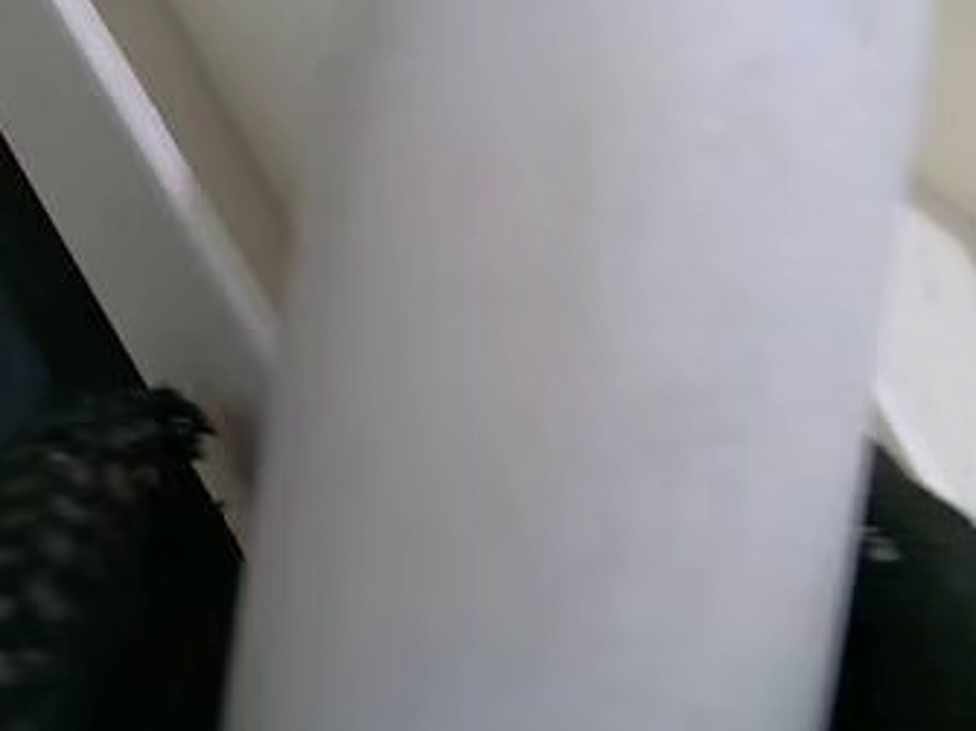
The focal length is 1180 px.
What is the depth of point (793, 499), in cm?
6.5
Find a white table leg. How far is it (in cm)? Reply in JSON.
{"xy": [552, 409], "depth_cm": 6.1}
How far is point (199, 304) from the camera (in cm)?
10.7
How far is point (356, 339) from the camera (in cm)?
6.5
